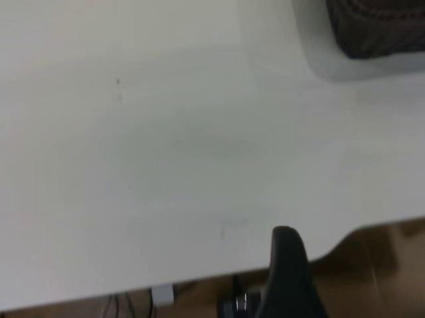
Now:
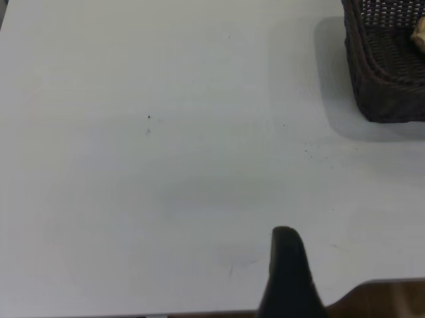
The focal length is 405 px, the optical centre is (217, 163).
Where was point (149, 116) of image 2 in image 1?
[117, 81]
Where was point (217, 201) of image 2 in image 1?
[200, 163]
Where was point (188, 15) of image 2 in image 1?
out of view
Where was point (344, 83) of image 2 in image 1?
[321, 18]
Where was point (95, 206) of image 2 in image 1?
[75, 184]
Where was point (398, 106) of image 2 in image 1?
[380, 41]
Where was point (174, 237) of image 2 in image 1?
[161, 206]
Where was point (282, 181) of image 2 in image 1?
[265, 135]
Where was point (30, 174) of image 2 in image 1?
[1, 158]
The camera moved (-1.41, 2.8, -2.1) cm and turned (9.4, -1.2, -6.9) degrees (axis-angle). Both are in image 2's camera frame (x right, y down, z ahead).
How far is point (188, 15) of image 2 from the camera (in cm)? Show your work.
Same point in image 1: out of view, so can't triangulate
Estimated depth ≈ 58.7 cm
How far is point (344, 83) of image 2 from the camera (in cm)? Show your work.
Same point in image 1: (321, 18)
Lens distortion: small
With the camera's turn undone = (321, 18) rotated by (-9.4, 1.2, 6.9) degrees = (338, 102)
Shift in y = 102 − 83 = 19 px
Pixels from centre = 102 − 163 = -61 px
Depth = (focal length × move down − pixels from centre × move ahead) / shift = (405 × 2.8 − (-61) × (-2.1)) / 19 = (1134 − 128.1) / 19 = 1005.9 / 19 = 52.9 cm
